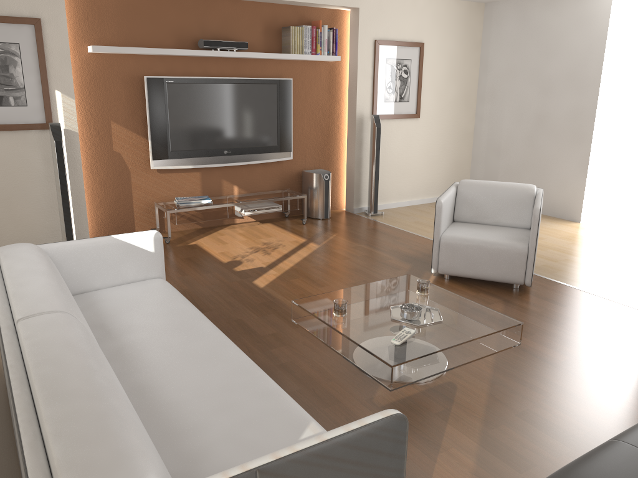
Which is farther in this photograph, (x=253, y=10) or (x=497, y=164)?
(x=497, y=164)

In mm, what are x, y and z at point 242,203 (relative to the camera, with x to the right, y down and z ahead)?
(-786, -366, 5641)

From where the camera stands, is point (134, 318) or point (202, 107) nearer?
point (134, 318)

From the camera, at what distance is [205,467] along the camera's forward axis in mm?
1691

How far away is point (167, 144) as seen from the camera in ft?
17.8

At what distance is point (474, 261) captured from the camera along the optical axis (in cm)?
423

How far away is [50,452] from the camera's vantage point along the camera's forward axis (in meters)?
1.26

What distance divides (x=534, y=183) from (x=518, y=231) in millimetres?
2583

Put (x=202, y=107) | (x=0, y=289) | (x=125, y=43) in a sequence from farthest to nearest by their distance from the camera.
(x=202, y=107) → (x=125, y=43) → (x=0, y=289)

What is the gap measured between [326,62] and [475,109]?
2307 millimetres

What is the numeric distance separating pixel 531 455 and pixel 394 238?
3.41 meters

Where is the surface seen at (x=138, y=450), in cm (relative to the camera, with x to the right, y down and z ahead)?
(-42, 49, 128)

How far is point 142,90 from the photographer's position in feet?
17.3

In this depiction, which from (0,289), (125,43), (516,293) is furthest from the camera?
(125,43)

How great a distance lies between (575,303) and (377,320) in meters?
1.86

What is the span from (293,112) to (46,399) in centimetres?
511

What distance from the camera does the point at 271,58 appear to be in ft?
18.7

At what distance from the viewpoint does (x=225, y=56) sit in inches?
217

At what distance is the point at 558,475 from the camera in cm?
175

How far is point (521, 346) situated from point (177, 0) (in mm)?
4336

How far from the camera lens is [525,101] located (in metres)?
6.71

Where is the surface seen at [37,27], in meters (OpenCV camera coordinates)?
(-2.28, -1.71, 4.47)

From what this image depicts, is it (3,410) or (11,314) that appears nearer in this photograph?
(11,314)
